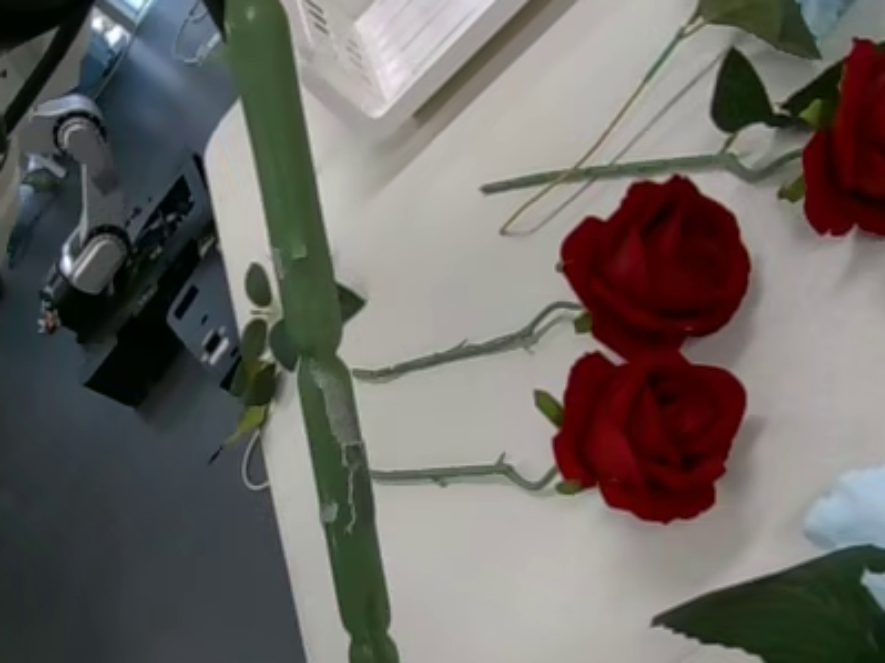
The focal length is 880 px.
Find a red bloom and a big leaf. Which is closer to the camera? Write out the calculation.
Red bloom: at (662, 437), depth ≈ 38.9 cm
Big leaf: at (824, 624), depth ≈ 27.8 cm
Depths: 27.8 < 38.9
Closer to the camera: big leaf
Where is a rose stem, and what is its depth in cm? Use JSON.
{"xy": [553, 313], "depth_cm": 54.7}
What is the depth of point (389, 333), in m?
0.658
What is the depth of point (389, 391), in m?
0.630
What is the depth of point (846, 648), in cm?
27.1
